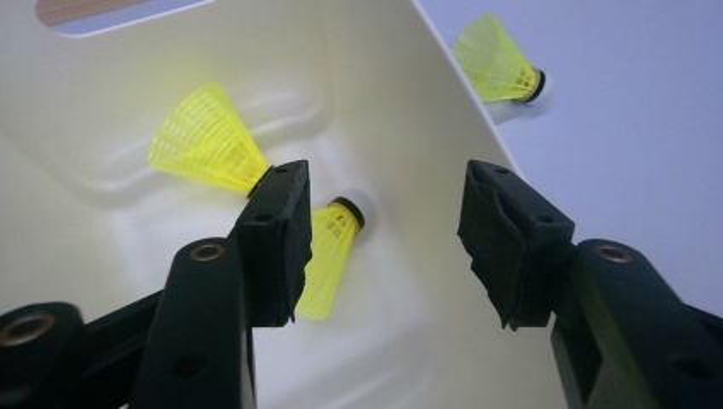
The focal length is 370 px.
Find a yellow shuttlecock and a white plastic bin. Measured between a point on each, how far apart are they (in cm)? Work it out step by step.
Yellow shuttlecock: pixel (338, 220), depth ≈ 22.1 cm
White plastic bin: pixel (335, 72), depth ≈ 23.8 cm
Gap in the image plane ≈ 9.5 cm
Depth gap = 23.8 - 22.1 = 1.7 cm
Total distance = √(gap in the image plane² + depth gap²) = √(9.5² + 1.7²) = 9.7 cm
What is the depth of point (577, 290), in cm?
7.1
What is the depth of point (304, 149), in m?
0.261
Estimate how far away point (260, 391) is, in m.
0.216
